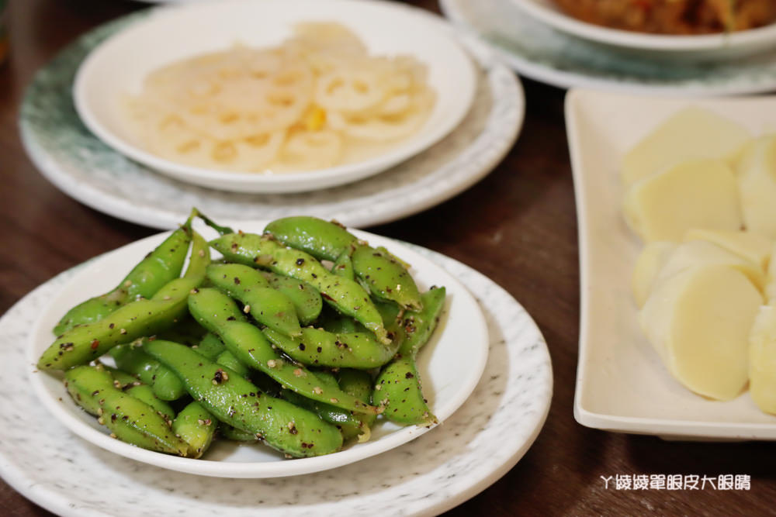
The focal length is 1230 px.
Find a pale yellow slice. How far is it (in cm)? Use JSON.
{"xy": [704, 328], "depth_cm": 37.5}
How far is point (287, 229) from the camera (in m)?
0.39
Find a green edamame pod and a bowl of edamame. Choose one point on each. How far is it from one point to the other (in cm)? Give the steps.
Green edamame pod: pixel (248, 404), depth ≈ 33.4 cm
Bowl of edamame: pixel (258, 347), depth ≈ 34.0 cm
Gap across the image ≈ 1.5 cm
Depth gap = 34.0 − 33.4 = 0.6 cm
Straight-line distance = √(gap across the image² + depth gap²) = √(1.5² + 0.6²) = 1.6 cm
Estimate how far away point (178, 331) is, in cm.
37.1
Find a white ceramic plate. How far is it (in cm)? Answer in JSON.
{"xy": [341, 201], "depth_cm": 47.9}
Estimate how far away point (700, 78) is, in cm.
56.9
